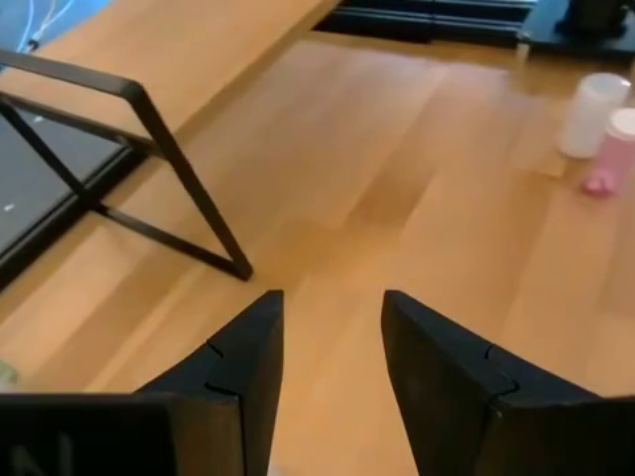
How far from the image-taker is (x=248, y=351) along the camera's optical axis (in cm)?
7.2

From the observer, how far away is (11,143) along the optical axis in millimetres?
2141

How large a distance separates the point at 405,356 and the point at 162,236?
336 millimetres

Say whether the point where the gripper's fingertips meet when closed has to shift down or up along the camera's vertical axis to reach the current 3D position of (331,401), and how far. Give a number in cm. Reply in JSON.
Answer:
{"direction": "down", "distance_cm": 8.3}

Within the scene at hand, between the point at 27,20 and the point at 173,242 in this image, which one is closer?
the point at 173,242

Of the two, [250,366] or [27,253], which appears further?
[27,253]

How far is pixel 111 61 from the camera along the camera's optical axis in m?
0.292

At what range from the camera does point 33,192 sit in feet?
6.082

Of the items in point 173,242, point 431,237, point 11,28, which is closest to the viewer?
point 431,237

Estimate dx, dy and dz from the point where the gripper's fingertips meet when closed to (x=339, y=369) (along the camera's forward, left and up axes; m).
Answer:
(0.172, -0.010, -0.067)

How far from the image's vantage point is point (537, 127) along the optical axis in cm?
40.5

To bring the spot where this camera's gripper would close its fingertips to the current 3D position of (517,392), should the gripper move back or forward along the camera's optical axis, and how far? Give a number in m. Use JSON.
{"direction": "back", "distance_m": 0.050}

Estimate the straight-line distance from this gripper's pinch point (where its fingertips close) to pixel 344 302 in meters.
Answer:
0.207

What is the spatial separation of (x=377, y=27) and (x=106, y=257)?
430mm

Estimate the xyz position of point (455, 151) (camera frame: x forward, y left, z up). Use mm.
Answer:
(400, -126, 79)

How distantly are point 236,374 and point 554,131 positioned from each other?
16.57 inches

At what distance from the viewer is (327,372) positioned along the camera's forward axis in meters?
0.282

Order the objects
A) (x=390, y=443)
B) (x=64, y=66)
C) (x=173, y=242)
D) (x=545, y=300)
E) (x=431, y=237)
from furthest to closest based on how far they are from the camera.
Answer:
(x=173, y=242) → (x=431, y=237) → (x=545, y=300) → (x=390, y=443) → (x=64, y=66)

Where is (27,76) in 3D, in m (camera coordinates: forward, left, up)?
(0.297, 0.211, 0.118)

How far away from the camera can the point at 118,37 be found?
1.039 ft

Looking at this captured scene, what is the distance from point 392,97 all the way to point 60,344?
0.395m

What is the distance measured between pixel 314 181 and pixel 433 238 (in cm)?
12.3

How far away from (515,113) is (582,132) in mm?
79

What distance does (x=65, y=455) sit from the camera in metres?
0.034

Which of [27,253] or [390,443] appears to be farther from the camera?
[27,253]

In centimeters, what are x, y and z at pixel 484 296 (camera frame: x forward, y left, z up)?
(30.2, -11.6, -4.1)

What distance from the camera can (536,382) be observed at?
0.207ft
